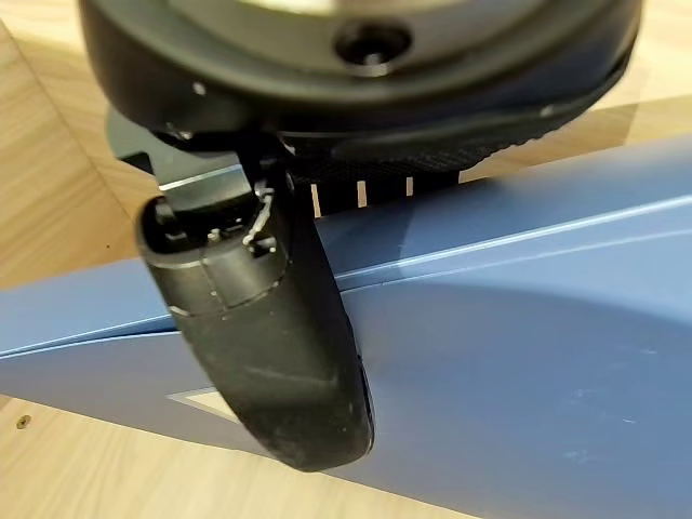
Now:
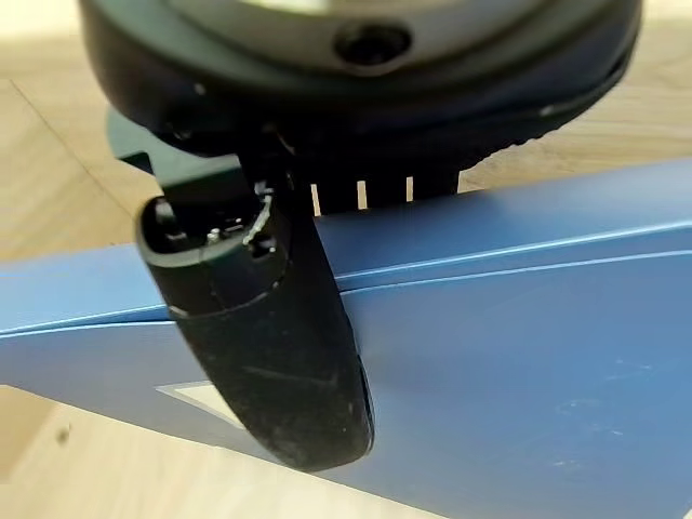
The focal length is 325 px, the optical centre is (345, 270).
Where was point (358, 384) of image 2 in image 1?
on the gripper
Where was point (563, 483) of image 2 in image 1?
out of view
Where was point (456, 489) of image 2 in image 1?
out of view
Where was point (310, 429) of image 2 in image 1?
on the gripper
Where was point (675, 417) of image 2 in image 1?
out of view
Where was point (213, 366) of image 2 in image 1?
on the gripper
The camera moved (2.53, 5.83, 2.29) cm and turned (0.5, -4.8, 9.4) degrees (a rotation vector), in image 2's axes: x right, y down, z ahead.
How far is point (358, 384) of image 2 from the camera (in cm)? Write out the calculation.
Match in image 1: it moves with the camera, so can't triangulate
Depth ≈ 9.3 cm
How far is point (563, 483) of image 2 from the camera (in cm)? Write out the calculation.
Match in image 1: out of view, so can't triangulate
Depth ≈ 14.8 cm
